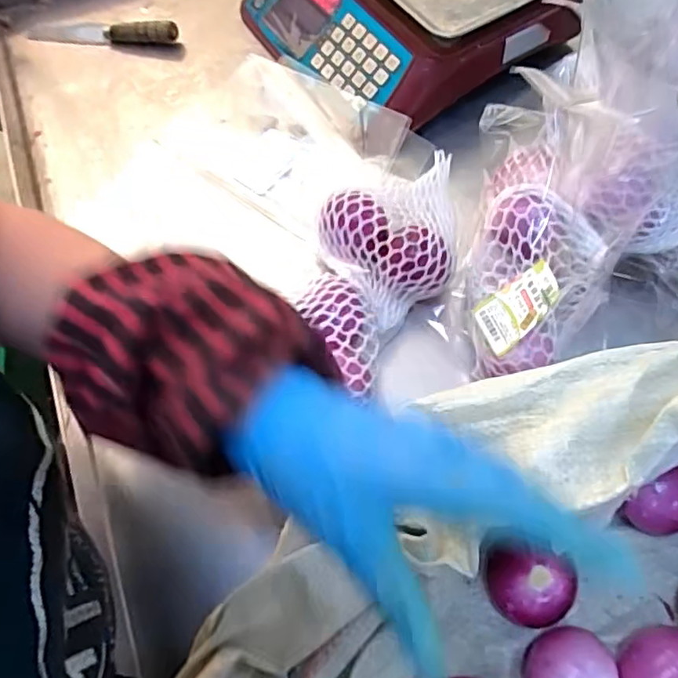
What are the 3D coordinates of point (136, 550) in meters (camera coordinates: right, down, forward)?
(-0.205, 0.213, 0.673)

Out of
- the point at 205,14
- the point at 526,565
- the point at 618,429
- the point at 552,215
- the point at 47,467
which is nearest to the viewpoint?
the point at 47,467

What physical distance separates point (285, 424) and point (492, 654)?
302mm

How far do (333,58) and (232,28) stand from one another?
0.19 meters

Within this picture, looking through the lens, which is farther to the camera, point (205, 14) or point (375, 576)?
point (205, 14)

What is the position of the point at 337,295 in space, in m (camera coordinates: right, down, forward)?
(0.001, -0.042, 0.519)

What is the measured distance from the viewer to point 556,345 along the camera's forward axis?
1.676ft

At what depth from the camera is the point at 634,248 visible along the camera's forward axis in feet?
1.67

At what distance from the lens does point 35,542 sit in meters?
0.27

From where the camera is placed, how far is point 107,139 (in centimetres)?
70.1

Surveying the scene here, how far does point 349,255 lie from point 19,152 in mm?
434

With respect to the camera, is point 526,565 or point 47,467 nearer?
point 47,467

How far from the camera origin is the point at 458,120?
67.6cm

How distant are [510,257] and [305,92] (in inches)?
13.90

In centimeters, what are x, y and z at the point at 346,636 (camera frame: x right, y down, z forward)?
(0.8, 19.6, 42.6)

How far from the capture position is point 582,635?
0.43m

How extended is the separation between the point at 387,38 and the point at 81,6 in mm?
442

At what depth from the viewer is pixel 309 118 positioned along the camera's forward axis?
684 mm

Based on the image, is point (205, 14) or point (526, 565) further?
point (205, 14)

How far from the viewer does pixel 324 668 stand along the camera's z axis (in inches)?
16.63

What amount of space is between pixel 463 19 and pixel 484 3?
0.03 meters

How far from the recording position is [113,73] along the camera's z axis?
0.75 meters

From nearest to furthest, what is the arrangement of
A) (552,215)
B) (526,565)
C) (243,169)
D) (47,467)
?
(47,467), (526,565), (552,215), (243,169)
